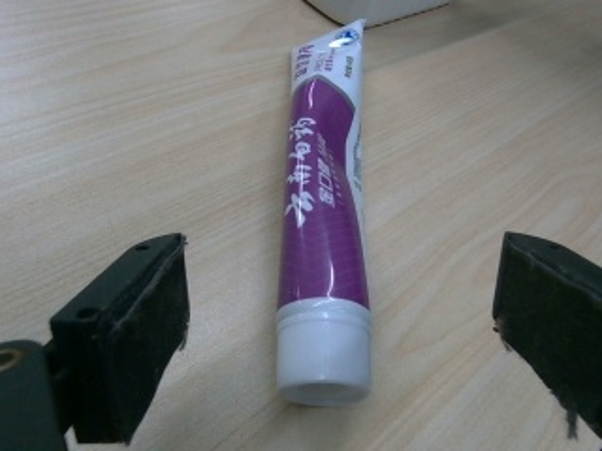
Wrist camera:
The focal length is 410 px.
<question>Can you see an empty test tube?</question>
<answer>no</answer>
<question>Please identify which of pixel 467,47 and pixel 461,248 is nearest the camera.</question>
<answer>pixel 461,248</answer>
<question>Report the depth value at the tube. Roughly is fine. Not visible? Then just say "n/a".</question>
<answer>roughly 5 inches</answer>
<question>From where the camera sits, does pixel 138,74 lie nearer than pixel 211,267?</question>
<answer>no</answer>
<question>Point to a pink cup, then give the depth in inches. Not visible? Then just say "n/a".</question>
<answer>n/a</answer>
